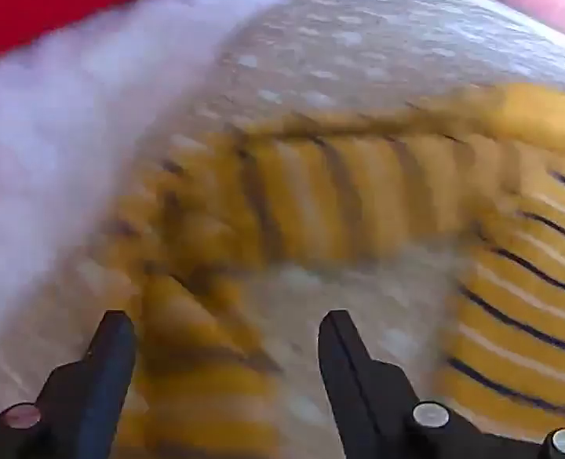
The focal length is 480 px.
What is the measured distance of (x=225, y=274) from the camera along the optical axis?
232 millimetres

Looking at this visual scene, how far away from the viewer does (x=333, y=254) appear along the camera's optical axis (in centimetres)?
25.6

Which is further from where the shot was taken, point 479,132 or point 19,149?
point 479,132

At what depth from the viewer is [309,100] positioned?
1.030 feet

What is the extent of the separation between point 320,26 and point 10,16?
0.789 ft

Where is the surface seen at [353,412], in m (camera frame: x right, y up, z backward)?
(0.015, -0.037, -0.092)

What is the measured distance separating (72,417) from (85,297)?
13.8cm

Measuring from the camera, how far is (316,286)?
24.4cm

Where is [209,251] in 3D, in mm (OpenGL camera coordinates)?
(-36, -11, -235)

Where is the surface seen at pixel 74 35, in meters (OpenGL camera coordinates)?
(-0.134, 0.126, -0.276)

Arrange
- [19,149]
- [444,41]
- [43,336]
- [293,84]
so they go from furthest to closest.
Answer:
[444,41] → [293,84] → [19,149] → [43,336]

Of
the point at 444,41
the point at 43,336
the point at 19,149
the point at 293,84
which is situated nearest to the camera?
the point at 43,336

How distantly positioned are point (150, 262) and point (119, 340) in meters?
0.12

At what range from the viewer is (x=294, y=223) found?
25.5 cm

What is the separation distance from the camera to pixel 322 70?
0.34 metres

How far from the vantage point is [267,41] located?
336mm

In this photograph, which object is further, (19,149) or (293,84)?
(293,84)

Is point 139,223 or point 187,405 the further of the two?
point 139,223

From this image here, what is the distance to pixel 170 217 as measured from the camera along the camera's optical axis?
0.24 metres

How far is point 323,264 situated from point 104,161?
128 millimetres

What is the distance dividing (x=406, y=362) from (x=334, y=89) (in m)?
0.19

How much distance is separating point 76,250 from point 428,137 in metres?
0.23

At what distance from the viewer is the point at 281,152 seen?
0.27 m
